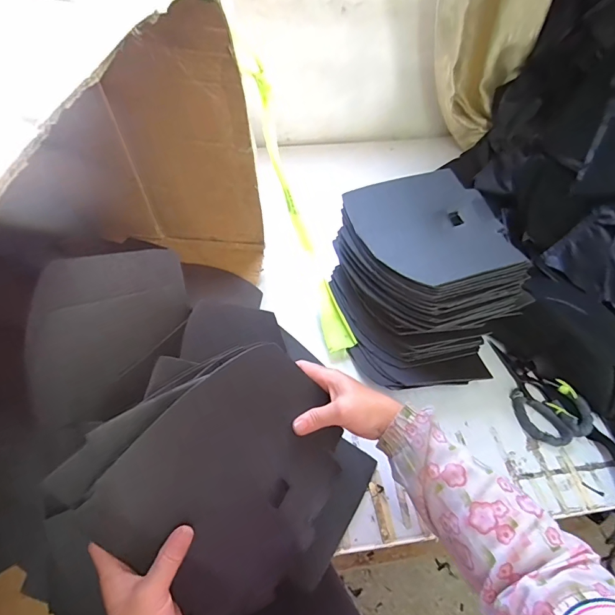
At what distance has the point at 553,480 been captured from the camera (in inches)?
20.69

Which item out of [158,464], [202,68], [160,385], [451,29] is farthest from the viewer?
[451,29]

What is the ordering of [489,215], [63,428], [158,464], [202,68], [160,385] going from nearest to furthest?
1. [158,464]
2. [160,385]
3. [63,428]
4. [202,68]
5. [489,215]

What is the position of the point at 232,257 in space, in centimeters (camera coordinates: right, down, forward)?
(-13.2, -8.5, 73.1)

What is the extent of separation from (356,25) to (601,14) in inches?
16.96

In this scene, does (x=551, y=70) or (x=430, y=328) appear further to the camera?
(x=551, y=70)

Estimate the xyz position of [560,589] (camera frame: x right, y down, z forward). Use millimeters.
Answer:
(201, 224, 298)

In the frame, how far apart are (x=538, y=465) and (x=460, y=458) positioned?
226mm

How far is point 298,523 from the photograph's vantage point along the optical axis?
16.23 inches

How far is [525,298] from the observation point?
57.3cm

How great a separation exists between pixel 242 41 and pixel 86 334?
71.5 centimetres

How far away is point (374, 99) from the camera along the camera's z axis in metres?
0.933

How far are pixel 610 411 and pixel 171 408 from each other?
603 mm

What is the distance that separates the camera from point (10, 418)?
17.10 inches

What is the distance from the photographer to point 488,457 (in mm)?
549

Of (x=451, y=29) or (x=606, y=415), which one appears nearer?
(x=606, y=415)

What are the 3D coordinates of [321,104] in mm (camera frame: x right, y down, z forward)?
(31, -446, 946)

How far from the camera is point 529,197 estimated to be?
0.769m

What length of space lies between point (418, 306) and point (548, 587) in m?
0.325

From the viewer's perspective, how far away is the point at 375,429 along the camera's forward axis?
0.436 metres

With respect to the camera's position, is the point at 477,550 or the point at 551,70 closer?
the point at 477,550

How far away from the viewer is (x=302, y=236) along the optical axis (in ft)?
2.235

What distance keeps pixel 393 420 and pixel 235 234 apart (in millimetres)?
441
